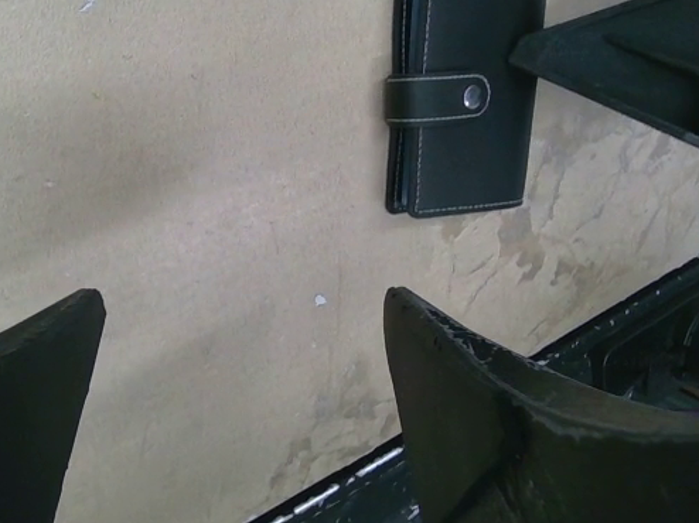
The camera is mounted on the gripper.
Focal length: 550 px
sensor-to-card holder seen at column 457, row 105 distance (millimetres) = 233
required lateral move for the card holder seen at column 457, row 105 = right
